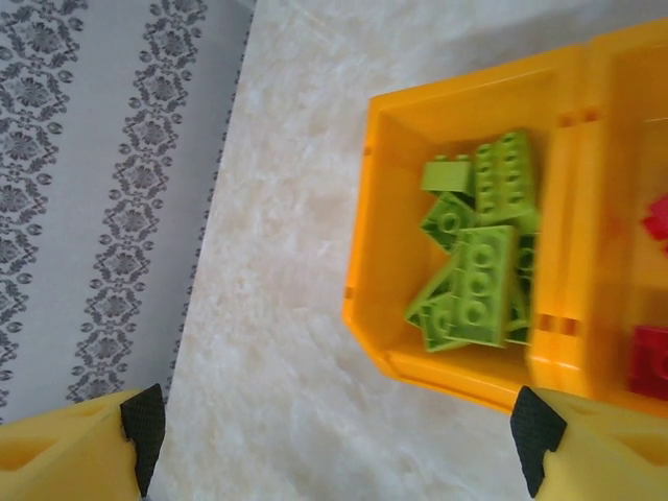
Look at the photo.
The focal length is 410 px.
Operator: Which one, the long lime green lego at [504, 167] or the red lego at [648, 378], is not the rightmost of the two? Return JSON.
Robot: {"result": "the long lime green lego"}
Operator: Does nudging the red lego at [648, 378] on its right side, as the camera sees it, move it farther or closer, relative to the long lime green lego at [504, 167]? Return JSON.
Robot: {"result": "closer"}
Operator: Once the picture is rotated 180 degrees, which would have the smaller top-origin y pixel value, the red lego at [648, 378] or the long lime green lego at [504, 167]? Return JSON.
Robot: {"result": "the red lego"}
